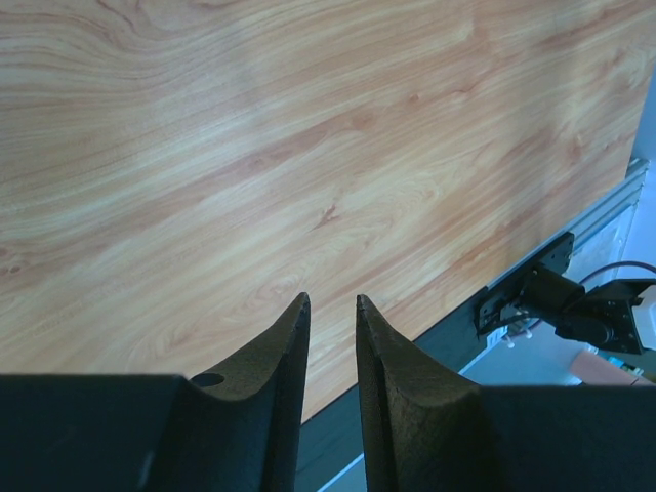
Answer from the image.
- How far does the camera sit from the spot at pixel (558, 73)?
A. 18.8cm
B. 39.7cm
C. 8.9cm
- B.
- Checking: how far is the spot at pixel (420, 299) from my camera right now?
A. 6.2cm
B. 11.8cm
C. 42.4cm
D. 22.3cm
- C.
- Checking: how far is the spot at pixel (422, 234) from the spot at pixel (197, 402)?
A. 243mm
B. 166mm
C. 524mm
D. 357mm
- D.
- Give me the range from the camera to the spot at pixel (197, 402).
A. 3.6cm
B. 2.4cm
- A.
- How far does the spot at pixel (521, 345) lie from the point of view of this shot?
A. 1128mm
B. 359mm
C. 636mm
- C.
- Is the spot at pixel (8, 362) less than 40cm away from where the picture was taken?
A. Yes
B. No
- A.
